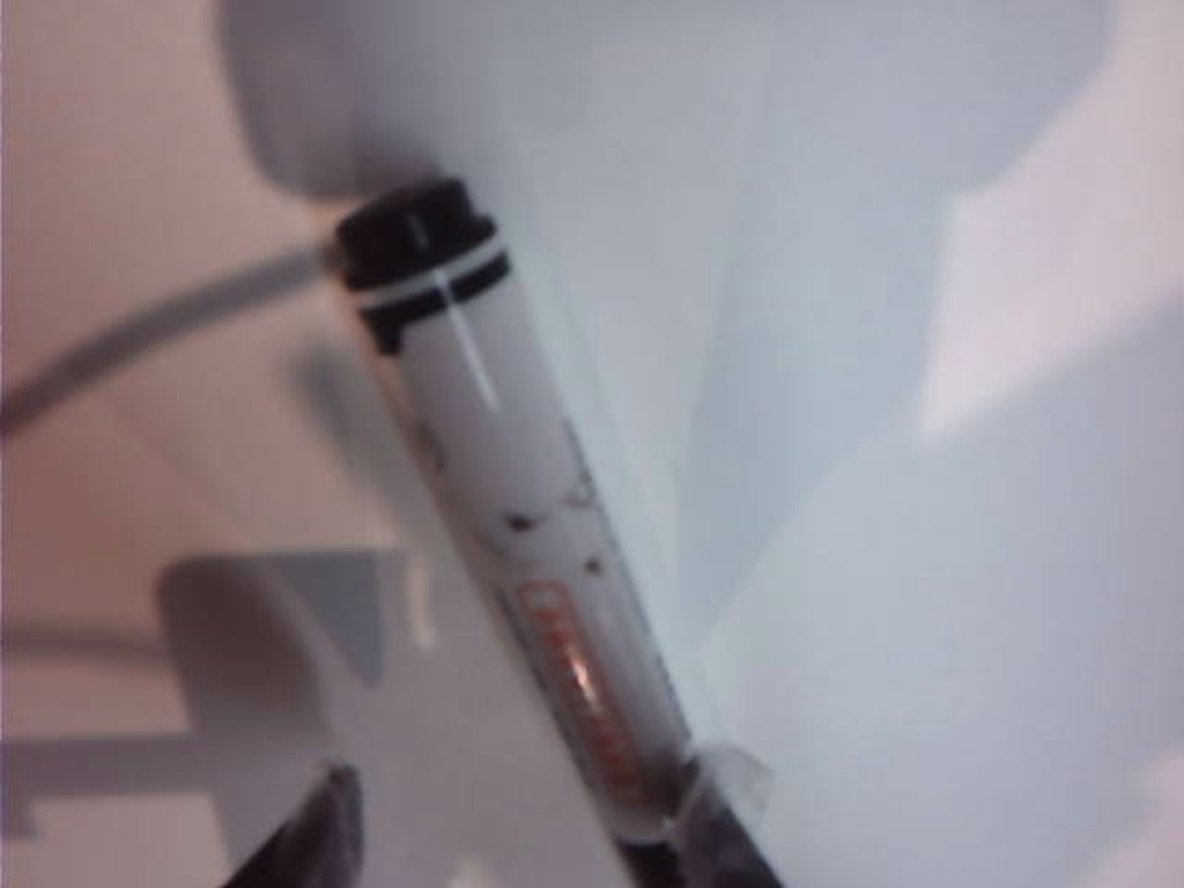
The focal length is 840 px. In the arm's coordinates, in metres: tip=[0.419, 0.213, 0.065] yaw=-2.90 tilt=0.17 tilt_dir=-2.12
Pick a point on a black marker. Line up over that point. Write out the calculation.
Black marker: at (498, 498)
Going straight down, the gripper lands at: (521, 653)
Offset right in the image ≈ -0.002 m
Offset up in the image ≈ 0.029 m
Image right, in the arm's axes = (cos(yaw), sin(yaw)) = (cos(-2.90), sin(-2.90)) = (-0.971, -0.239)
Image up, in the arm's axes = (-sin(yaw), cos(yaw)) = (0.239, -0.971)
Move = offset right × image right + offset up × image up = -0.002 × (-0.971, -0.239) + 0.029 × (0.239, -0.971) = (0.009, -0.028) m
New position = tip + move = (0.419, 0.213) + (0.009, -0.028) = (0.428, 0.185) m
Distance to move = √(0.009² + (-0.028)²) = 0.029 m
Lined up already (within 0.02 m)? 0.029 ≥ 0.02, so no
